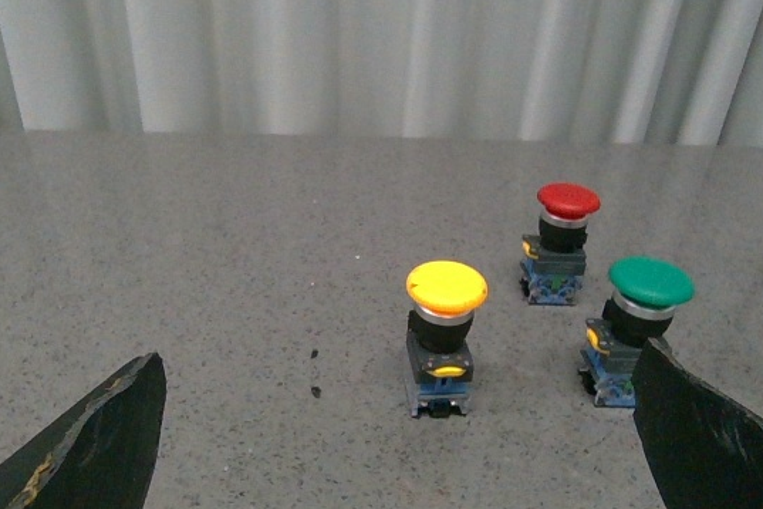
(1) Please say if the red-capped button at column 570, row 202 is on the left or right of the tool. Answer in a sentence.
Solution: The side of the gripper that the red-capped button at column 570, row 202 is on is the right.
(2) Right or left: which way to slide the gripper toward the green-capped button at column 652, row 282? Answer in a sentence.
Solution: To grasp the green-capped button at column 652, row 282, the jaws have to slide right.
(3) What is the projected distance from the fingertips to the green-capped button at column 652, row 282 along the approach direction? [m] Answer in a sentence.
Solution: In the pointing direction, the distance still to close between the jaws and the green-capped button at column 652, row 282 is 0.150 m.
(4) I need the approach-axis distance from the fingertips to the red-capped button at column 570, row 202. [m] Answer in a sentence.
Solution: Projected onto the approach axis, the distance from the fingertips to the red-capped button at column 570, row 202 comes to 0.240 m.
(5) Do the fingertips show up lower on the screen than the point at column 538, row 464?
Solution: No.
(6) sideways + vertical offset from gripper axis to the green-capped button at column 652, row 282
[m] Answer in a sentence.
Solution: Aligning the claw with the green-capped button at column 652, row 282 in the tool frame takes 0.144 m to the right and 0.082 m down.
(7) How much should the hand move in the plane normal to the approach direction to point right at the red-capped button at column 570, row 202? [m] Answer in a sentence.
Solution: The sideways and vertical offset from the gripper's axis to the red-capped button at column 570, row 202 is 0.136 m to the right and 0.082 m down.
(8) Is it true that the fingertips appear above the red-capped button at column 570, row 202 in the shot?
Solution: No.
